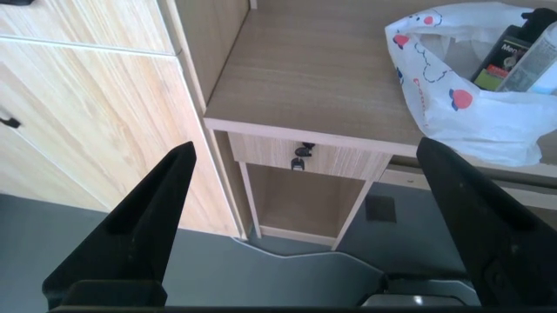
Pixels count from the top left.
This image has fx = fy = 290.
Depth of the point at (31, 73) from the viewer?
452 millimetres
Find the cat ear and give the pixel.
Cat ear not visible
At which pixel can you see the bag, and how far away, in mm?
(471, 96), 360 millimetres
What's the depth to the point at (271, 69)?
526 millimetres
